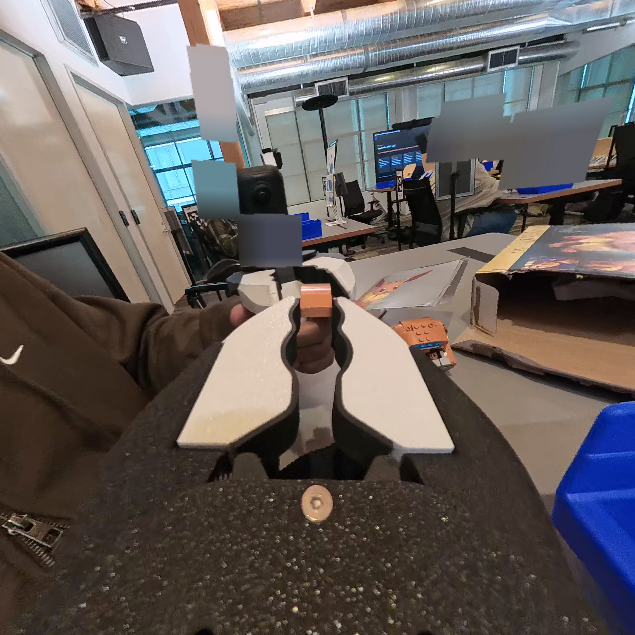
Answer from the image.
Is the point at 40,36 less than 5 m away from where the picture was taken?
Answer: Yes
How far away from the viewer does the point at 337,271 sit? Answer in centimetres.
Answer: ~16.5 cm
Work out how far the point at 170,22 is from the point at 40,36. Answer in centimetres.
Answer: ~160.3 cm
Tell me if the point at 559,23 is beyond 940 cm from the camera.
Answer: No
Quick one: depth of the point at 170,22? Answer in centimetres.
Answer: ~314.0 cm
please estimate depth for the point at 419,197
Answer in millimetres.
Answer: ~2290 mm
